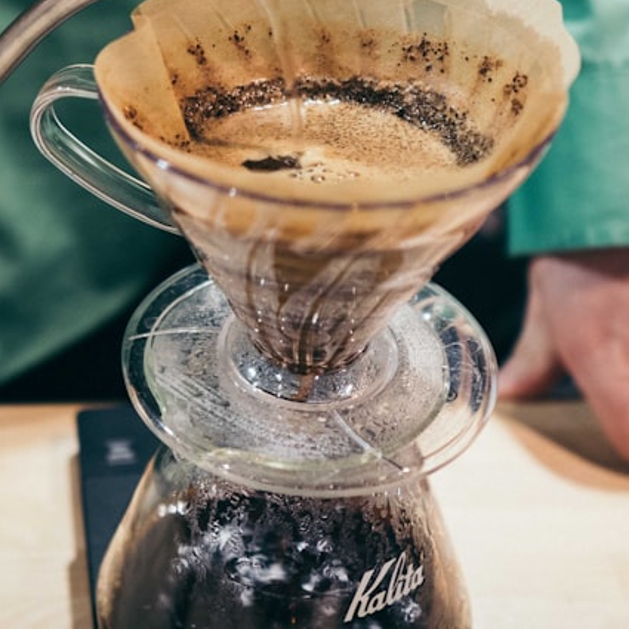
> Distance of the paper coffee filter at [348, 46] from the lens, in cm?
51.7 centimeters.
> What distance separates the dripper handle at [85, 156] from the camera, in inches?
21.5 inches.
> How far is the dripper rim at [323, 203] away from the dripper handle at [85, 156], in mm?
116 millimeters.
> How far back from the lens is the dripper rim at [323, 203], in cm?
44.5 centimeters.
